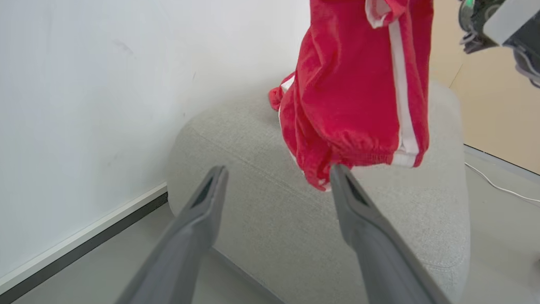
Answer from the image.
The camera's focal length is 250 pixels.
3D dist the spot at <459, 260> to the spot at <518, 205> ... 1138 millimeters
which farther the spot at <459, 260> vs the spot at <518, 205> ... The spot at <518, 205>
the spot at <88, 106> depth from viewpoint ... 448 millimeters
